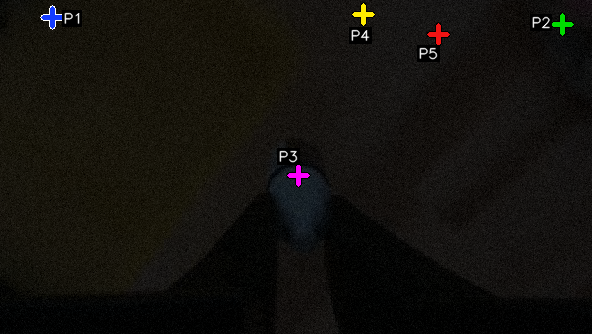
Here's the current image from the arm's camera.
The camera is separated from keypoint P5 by 23 centimeters.
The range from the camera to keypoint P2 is 21 centimeters.
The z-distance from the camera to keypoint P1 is 22 centimeters.
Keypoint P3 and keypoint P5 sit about 16 centimeters from each other.
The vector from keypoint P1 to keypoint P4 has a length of 18 centimeters.
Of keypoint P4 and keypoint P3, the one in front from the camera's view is keypoint P3.
